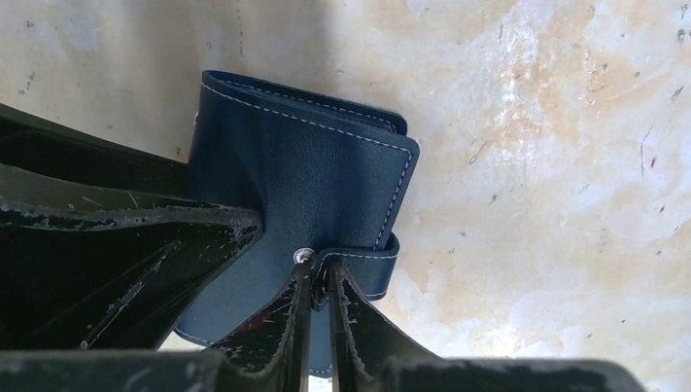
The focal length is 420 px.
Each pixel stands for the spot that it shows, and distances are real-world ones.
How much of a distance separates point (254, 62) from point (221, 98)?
24 millimetres

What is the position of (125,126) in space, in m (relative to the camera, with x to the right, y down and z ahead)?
(-0.085, -0.027, 0.160)

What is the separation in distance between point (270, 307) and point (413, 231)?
0.082 metres

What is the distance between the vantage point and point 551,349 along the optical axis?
0.180m

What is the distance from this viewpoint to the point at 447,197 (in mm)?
160

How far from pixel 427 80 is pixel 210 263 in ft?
0.309

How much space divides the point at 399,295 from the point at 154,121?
0.120m

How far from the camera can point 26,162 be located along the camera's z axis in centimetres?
10.7

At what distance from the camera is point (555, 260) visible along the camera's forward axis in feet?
0.542

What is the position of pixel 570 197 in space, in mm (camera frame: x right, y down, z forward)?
(83, 1, 156)

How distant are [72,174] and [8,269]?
1.93 inches

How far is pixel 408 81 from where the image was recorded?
0.482 ft

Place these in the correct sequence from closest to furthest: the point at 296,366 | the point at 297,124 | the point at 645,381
the point at 296,366 < the point at 297,124 < the point at 645,381

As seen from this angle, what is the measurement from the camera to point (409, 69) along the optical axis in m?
0.146

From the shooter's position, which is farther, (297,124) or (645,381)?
(645,381)

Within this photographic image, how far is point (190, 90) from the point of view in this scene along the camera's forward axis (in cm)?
15.4

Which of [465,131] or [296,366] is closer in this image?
[296,366]

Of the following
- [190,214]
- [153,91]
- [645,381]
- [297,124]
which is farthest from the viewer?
[645,381]

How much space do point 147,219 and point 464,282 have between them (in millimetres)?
124

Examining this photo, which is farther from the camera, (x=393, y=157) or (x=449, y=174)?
(x=449, y=174)

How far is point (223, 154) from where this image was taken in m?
0.139

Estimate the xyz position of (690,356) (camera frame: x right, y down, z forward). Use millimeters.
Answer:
(144, 67, 175)

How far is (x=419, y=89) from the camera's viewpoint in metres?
0.147
